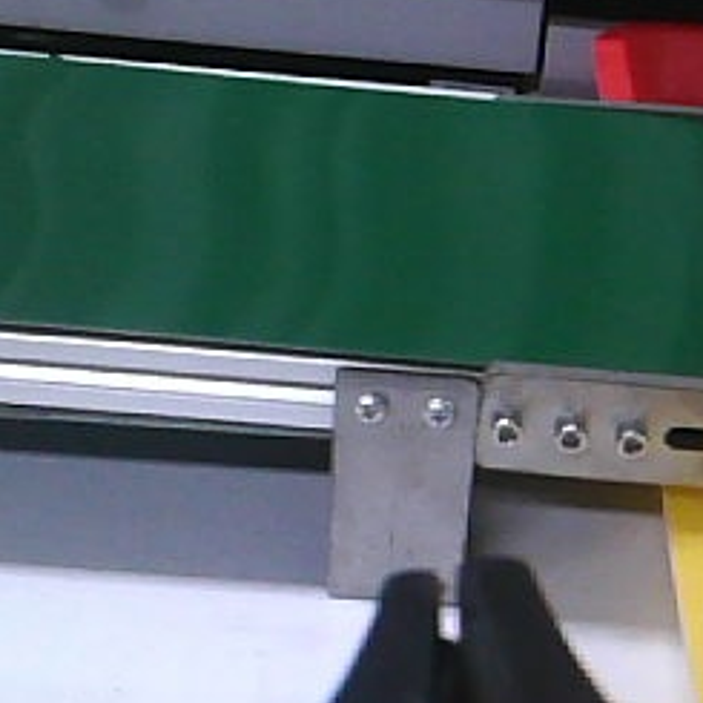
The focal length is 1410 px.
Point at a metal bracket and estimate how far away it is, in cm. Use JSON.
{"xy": [406, 426], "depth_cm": 32.4}
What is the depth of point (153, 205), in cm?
37.3
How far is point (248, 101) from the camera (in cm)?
43.2
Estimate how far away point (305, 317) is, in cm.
33.1
